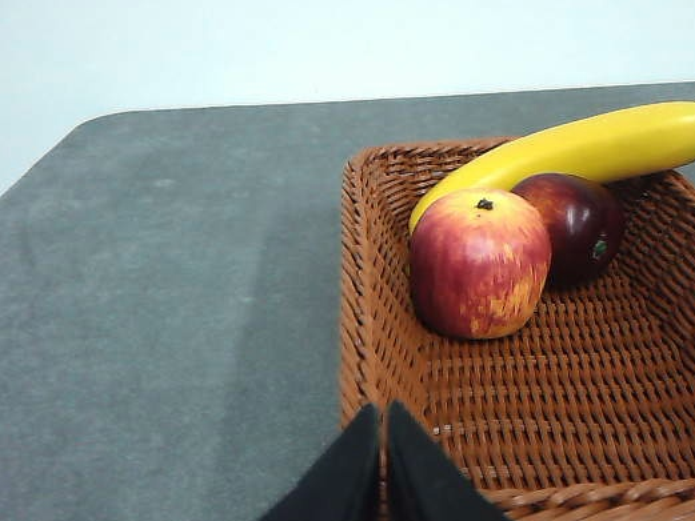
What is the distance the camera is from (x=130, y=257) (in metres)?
0.421

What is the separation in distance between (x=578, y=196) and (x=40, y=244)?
14.23 inches

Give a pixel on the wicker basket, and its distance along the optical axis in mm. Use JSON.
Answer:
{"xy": [574, 513], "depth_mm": 166}

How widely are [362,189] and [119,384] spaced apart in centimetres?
16.4

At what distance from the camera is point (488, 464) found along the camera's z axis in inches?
9.65

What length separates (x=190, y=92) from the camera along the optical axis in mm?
693

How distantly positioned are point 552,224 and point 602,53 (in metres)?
0.477

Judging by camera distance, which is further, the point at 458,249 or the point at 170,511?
the point at 458,249

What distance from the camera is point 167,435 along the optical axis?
0.281 metres

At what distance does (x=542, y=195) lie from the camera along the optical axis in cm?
32.3

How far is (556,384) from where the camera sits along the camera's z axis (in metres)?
0.281

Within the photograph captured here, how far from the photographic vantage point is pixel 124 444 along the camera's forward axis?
10.93 inches

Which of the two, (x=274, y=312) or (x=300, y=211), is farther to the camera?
(x=300, y=211)

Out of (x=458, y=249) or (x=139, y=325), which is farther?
(x=139, y=325)

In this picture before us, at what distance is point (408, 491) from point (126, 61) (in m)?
0.681

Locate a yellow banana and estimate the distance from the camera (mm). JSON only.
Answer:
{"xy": [588, 147], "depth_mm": 344}

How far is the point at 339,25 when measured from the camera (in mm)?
663

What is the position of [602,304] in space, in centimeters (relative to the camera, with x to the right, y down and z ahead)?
(14.3, 2.5, 33.3)

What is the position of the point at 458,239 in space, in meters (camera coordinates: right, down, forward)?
(0.052, -0.010, 0.279)
